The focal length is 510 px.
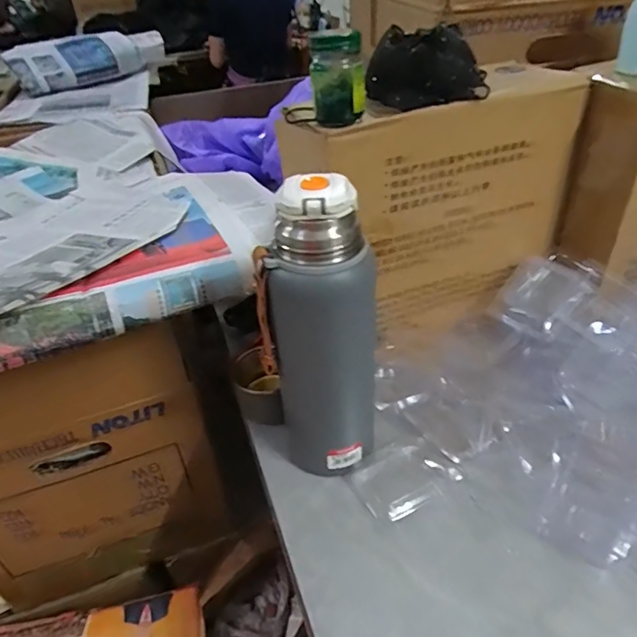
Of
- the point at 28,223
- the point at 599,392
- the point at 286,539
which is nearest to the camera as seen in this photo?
the point at 286,539

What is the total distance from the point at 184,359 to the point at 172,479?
0.657 feet

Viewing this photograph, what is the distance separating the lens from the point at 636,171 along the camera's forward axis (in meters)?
0.485

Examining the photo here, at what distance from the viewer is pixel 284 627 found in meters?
0.647

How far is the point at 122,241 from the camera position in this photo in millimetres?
488

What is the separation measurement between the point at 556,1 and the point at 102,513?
875 millimetres

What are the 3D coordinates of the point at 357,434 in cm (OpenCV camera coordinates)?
(3.6, 10.6, 46.2)

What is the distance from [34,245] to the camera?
0.525m

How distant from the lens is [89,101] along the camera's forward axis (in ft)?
3.809

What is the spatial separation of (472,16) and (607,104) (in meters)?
0.246

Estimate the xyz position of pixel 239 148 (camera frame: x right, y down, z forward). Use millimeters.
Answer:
(-158, -338, 1010)

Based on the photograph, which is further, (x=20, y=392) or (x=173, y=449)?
(x=173, y=449)

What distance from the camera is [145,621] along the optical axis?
24.79 inches

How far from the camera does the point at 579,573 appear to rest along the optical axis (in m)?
0.386

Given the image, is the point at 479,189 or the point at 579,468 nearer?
the point at 579,468

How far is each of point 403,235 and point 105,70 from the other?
3.424ft

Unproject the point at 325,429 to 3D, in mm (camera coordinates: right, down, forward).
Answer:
(7, 101, 459)

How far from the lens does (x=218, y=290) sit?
18.01 inches

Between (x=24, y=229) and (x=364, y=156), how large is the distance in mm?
418

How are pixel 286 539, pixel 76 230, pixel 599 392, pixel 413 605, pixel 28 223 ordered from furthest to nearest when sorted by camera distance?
1. pixel 28 223
2. pixel 76 230
3. pixel 599 392
4. pixel 286 539
5. pixel 413 605

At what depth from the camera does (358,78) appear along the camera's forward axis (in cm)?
40.4

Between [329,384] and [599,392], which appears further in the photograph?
[599,392]

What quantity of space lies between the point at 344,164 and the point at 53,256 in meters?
0.288
